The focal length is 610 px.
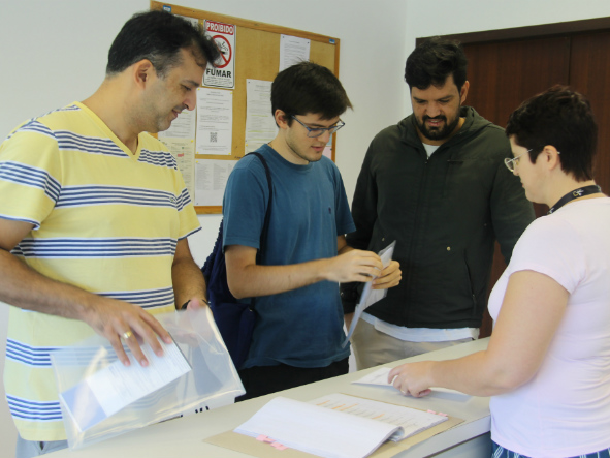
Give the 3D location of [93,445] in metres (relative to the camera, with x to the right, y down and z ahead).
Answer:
(-0.41, 0.42, 1.17)

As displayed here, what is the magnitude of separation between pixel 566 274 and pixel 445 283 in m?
0.94

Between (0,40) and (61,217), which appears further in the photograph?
(0,40)

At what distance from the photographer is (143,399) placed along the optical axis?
1.18 meters

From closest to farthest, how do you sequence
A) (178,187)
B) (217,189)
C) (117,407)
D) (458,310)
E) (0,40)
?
(117,407) → (178,187) → (458,310) → (0,40) → (217,189)

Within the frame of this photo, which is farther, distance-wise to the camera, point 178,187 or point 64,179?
point 178,187

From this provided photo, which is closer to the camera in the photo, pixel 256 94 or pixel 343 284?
pixel 343 284

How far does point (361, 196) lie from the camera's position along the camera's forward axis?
2.32 meters

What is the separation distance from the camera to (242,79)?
3.20 m

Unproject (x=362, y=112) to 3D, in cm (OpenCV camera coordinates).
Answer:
(37, -74, 385)

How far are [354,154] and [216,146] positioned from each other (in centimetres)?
104

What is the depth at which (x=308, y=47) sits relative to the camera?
11.4ft

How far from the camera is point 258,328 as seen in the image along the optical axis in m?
1.78

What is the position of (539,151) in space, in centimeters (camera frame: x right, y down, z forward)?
(50, -16, 129)

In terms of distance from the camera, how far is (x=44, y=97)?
2560 millimetres

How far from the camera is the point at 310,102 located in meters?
1.75

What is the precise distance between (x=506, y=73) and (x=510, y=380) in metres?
2.94

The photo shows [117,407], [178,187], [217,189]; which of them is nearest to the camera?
[117,407]

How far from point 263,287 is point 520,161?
743mm

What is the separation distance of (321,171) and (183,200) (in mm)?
530

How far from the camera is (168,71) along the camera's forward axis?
4.67 feet

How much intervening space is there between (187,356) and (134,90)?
0.62 m

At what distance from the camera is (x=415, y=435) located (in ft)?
4.03
